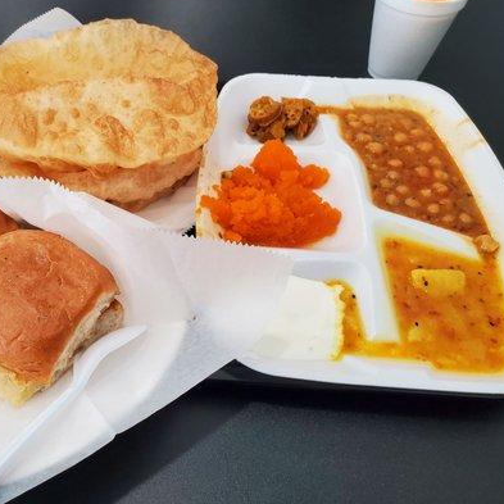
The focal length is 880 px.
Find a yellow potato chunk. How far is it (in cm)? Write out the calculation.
Location: (439, 281)
Opposite edges: (412, 280), (466, 284)
Size in the image = √((466 - 412)² + (284 - 280)²) = 54 px
Physical size ≈ 3.3 cm
Depth = focal length × physical size / size in the image = 880 × 3.3 / 54 = 53.8 cm
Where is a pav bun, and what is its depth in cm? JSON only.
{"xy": [31, 308], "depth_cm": 45.5}
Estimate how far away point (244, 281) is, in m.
0.472
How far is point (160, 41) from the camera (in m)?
0.599
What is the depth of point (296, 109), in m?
0.626
